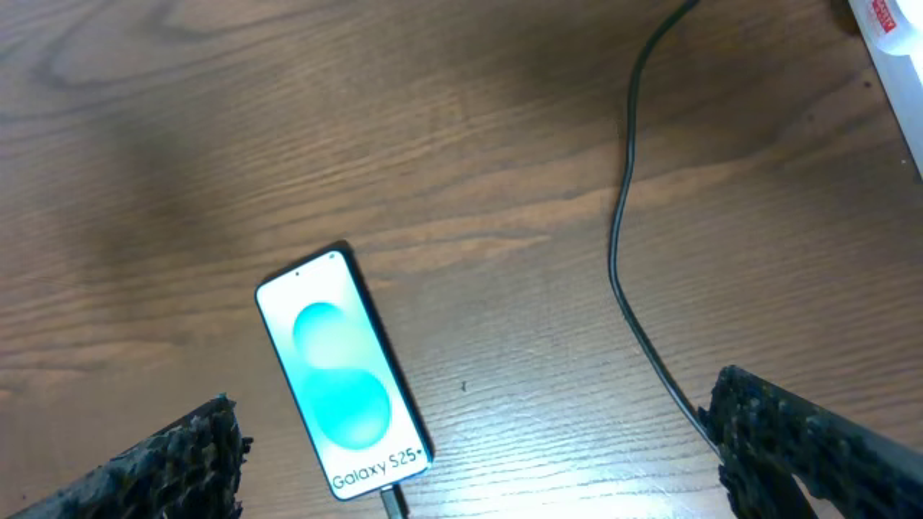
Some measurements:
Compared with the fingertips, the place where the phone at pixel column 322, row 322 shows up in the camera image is higher.
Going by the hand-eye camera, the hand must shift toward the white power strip up.
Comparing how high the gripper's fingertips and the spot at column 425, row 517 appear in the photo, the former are higher.
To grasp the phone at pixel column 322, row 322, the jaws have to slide left.
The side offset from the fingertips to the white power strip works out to 23 centimetres to the right.
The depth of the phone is 32 centimetres.
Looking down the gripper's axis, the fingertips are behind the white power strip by 19 centimetres.
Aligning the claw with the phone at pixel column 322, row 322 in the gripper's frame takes 9 centimetres to the left and 10 centimetres down.
